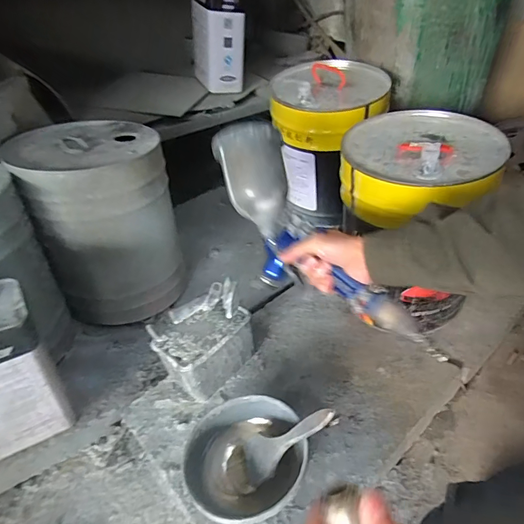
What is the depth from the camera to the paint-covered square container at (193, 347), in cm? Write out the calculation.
Edges: (165, 370), (250, 315)
Real size across the line of sight ≈ 18.3 cm
Size in pixels = sqrt((250 - 165)^2 + (370 - 315)^2) = 101 px
Focal length ≈ 390 px
Depth = focal length * real size / size in pixels = 390 * 18.3 / 101 = 70.7 cm
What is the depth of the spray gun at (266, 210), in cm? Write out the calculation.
Edges: (244, 121), (399, 333)
Real size across the line of sight ≈ 36.8 cm
Size in pixels = sqrt((399 - 244)^2 + (333 - 121)^2) = 263 px
Depth = focal length * real size / size in pixels = 390 * 36.8 / 263 = 54.6 cm
